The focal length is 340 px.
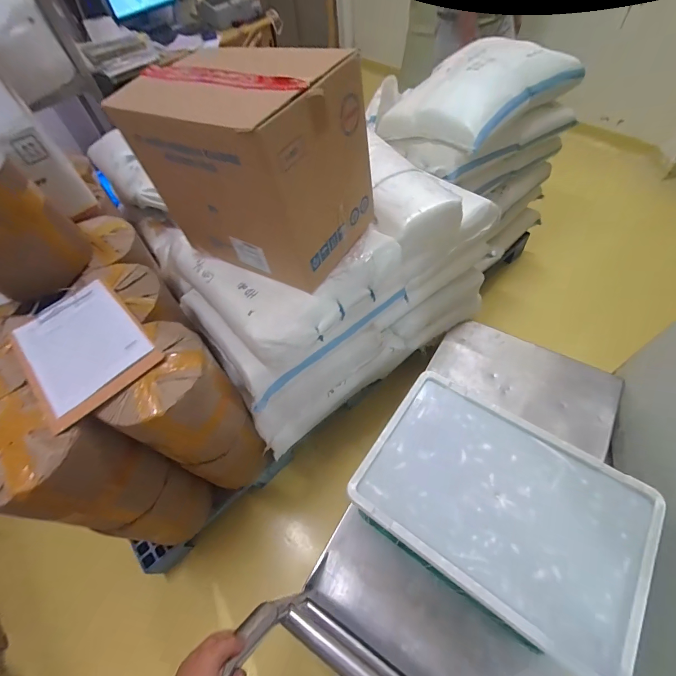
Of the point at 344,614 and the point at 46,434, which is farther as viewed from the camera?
the point at 344,614

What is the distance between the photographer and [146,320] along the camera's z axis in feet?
2.691

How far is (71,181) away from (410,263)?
1.062 meters

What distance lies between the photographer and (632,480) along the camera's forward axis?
2.752 ft

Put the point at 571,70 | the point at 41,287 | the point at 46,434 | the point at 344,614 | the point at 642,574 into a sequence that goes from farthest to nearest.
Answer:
the point at 571,70, the point at 41,287, the point at 344,614, the point at 642,574, the point at 46,434

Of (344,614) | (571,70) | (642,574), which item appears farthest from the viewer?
(571,70)

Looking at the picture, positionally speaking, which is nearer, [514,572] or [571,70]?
[514,572]

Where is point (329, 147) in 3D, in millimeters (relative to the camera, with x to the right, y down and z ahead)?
(-17, -369, 666)

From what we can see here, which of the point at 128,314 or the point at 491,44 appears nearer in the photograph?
the point at 128,314

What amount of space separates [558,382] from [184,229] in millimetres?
1360

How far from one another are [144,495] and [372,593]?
709 millimetres

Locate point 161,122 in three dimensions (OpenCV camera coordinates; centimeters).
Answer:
(-31.0, -37.9, 60.7)

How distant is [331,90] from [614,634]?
3.823 ft

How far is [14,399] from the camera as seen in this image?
726mm

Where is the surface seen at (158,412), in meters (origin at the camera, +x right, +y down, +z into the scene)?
(-0.360, 0.149, 0.692)

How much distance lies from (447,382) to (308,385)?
16.28 inches

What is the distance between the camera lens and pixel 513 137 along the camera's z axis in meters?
1.311

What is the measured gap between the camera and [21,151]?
0.840 m

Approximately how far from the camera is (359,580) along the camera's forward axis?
1.039 meters

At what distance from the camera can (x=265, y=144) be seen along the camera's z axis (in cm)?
54.6

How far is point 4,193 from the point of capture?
832mm

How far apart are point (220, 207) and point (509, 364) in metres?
1.186

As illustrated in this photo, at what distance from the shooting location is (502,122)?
1.215 metres
